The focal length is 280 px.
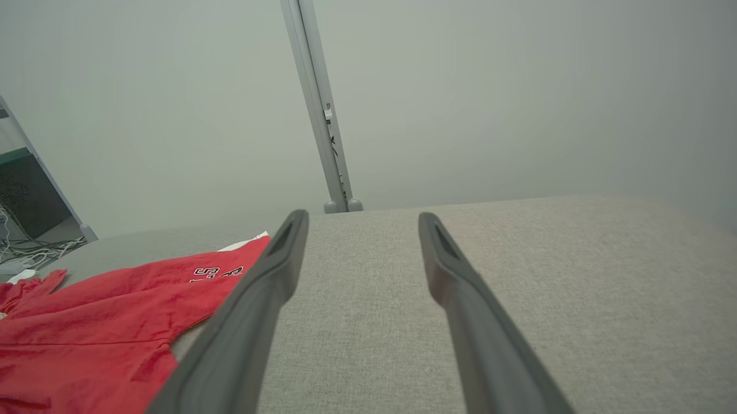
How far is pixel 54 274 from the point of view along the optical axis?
42.2 cm

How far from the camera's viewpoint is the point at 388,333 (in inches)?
9.54

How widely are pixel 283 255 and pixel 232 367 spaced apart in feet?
0.114

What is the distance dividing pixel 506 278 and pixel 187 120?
2.758 feet

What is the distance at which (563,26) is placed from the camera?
53.1 centimetres

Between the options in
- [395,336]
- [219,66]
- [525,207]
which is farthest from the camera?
[219,66]

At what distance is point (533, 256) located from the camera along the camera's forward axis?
0.300m

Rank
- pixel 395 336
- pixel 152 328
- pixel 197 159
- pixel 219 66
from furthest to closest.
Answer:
pixel 197 159, pixel 219 66, pixel 152 328, pixel 395 336

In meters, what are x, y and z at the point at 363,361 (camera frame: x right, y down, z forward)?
(-0.005, 0.124, 0.223)

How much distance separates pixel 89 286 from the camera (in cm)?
30.1

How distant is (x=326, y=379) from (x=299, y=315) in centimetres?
7.4

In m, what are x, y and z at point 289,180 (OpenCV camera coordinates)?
(-0.224, -0.071, 0.798)

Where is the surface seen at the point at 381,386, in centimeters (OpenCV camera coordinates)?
(0.9, 13.3, 20.5)

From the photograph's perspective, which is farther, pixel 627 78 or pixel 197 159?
pixel 197 159

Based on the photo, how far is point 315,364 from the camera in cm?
22.8

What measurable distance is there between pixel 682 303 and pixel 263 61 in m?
0.784

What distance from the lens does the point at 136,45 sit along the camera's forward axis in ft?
2.196

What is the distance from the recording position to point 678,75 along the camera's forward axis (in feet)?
1.739

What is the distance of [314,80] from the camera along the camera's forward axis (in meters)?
0.665

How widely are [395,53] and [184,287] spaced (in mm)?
577

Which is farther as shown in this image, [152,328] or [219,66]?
[219,66]

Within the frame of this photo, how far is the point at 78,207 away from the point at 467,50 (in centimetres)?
137.1

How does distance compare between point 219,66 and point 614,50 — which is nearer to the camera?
point 614,50
